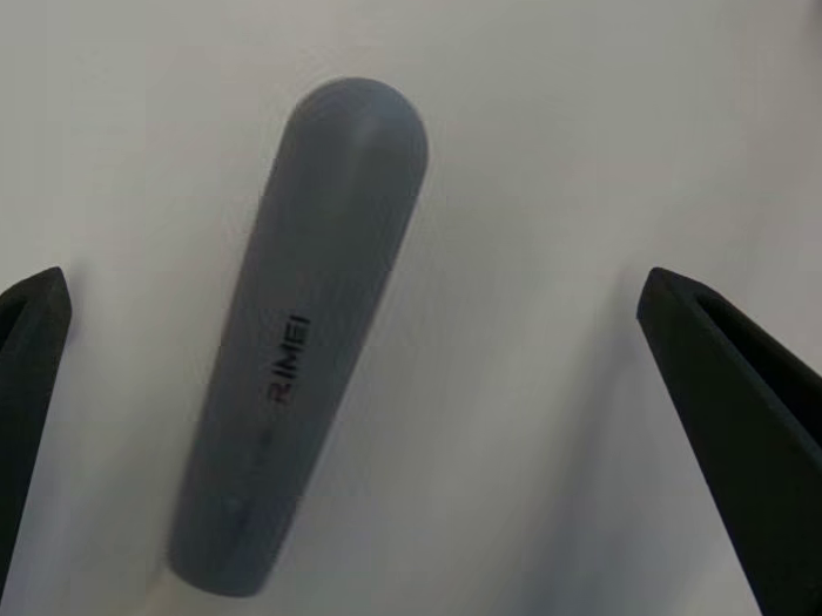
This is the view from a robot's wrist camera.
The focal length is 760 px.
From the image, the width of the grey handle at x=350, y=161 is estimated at 21 mm.
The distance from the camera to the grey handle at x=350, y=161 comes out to 111 mm.
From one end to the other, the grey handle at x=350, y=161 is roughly 84 mm.
